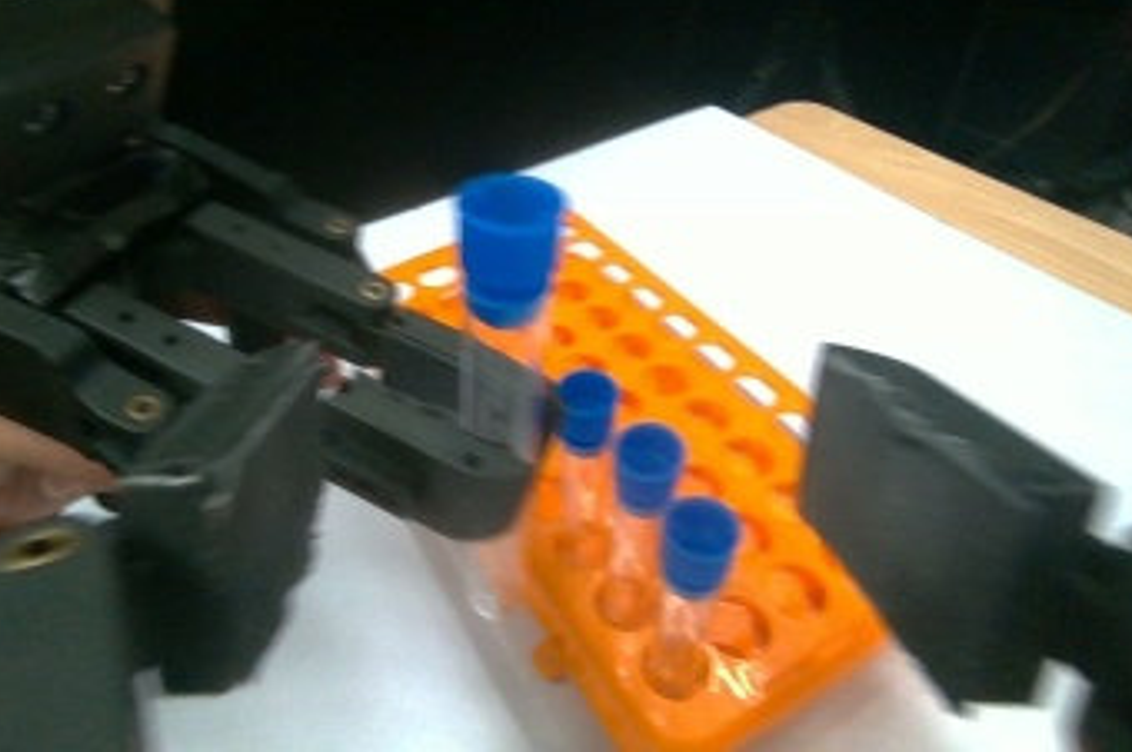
Operator: Would you say the blue cap at column 511, row 204 is wider than 30 millimeters? Return a boolean.
Robot: False
Operator: What would a ruler say the blue cap at column 511, row 204 is, lengthwise?
Robot: 23 millimeters
Operator: depth of the blue-capped test tube at column 647, row 444
Robot: 165 millimeters
